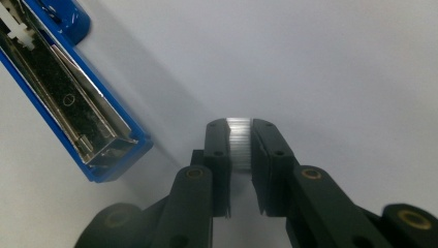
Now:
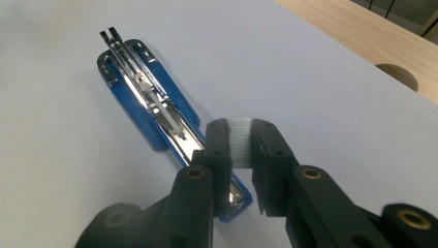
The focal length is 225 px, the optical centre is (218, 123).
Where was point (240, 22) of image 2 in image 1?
out of view
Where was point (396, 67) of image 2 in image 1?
out of view
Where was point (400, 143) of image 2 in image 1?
[405, 27]
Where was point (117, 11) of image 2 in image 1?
out of view
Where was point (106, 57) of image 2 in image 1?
out of view
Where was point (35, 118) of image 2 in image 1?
out of view
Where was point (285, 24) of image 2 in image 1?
out of view
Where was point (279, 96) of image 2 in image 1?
out of view
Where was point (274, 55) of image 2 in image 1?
out of view
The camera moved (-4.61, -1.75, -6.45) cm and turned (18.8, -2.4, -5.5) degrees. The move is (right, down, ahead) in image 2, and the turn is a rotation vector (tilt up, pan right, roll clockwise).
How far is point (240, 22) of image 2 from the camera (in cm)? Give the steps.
Match in image 1: out of view, so can't triangulate
Estimated depth ≈ 27.0 cm
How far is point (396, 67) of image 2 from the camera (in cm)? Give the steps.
Match in image 1: out of view, so can't triangulate
Estimated depth ≈ 24.9 cm
